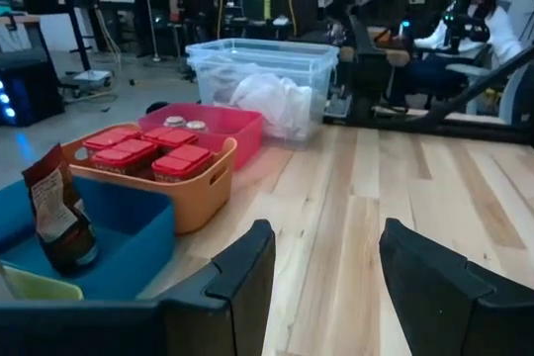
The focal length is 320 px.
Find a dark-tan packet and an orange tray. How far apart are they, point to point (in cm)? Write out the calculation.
Dark-tan packet: at (60, 210), depth ≈ 30.3 cm
Orange tray: at (201, 196), depth ≈ 37.8 cm
Offset in the image plane ≈ 11.3 cm
Depth offset = 37.8 - 30.3 = 7.5 cm
Distance = √(offset in the image plane² + depth offset²) = √(11.3² + 7.5²) = 13.6 cm
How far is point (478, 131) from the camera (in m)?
0.71
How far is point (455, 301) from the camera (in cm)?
6.3
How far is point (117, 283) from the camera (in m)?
0.27
